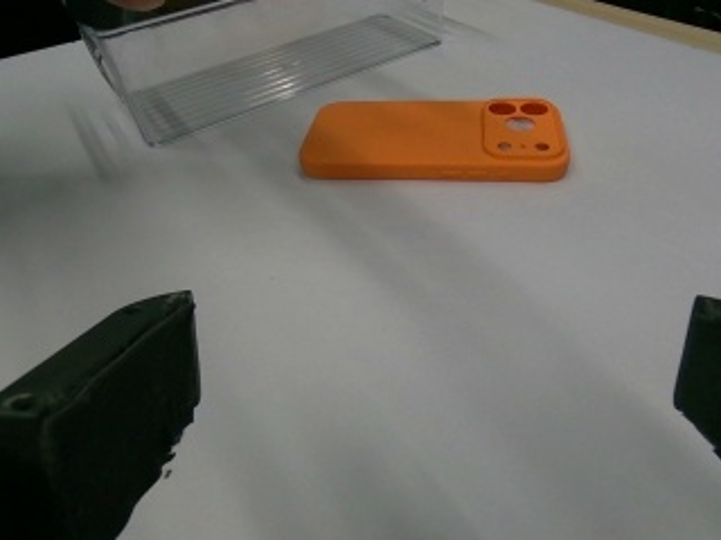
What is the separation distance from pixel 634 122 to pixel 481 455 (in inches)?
9.46

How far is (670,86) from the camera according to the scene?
0.32 meters

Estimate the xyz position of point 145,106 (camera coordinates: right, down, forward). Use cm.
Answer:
(-14.7, -11.2, 34.4)

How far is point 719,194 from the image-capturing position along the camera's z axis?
0.24 meters

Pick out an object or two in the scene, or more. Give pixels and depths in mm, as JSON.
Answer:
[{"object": "case", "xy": [433, 140], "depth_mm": 281}]

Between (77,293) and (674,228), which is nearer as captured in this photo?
(674,228)

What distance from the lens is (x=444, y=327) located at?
0.668 ft

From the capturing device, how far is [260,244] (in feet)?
0.84

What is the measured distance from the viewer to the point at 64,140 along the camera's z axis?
1.207 feet

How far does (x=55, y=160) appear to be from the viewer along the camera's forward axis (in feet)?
1.14

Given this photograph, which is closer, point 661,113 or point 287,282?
point 287,282

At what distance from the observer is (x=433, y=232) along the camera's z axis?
0.24m

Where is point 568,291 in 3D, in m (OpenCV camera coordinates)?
(0.091, 0.009, 0.208)

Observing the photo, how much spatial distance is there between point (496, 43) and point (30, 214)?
0.36 m

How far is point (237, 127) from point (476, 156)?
0.574ft

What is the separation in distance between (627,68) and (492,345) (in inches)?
10.76

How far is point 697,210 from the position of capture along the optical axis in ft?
0.76

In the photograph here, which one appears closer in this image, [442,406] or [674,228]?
[442,406]
